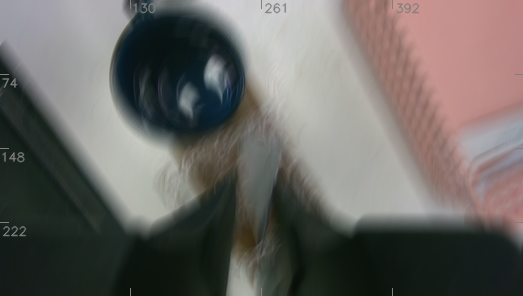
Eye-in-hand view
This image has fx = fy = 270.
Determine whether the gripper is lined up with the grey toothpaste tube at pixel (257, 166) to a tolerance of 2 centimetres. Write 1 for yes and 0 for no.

1

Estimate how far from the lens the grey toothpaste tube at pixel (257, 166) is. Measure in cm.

14.5 centimetres

